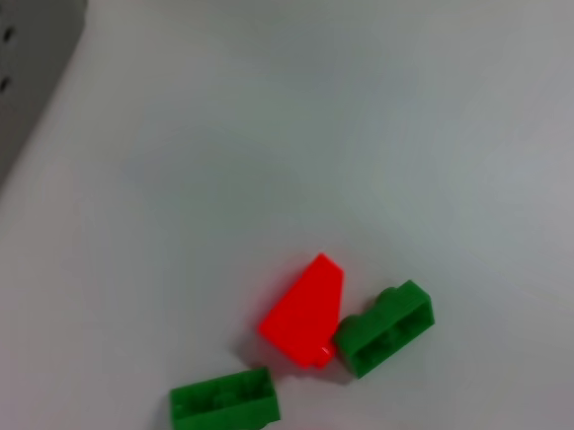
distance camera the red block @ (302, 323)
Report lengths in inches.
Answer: around 7.1 inches
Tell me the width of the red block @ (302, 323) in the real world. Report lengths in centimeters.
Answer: around 1.8 centimeters
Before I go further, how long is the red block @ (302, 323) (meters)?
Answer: around 0.027 meters
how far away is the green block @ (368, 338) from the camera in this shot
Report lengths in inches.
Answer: around 7.0 inches
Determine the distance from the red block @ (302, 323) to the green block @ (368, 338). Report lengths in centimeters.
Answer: around 2.0 centimeters
